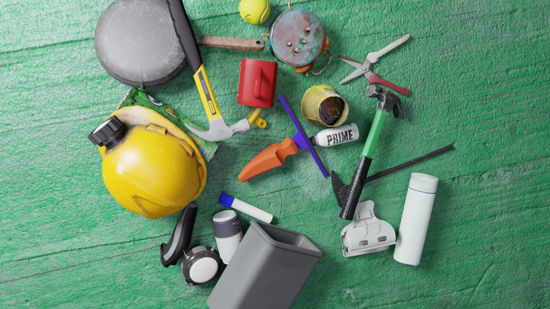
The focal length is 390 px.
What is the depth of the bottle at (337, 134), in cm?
93.1
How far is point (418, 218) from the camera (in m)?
0.959
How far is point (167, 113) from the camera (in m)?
0.815
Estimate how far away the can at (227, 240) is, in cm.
92.6
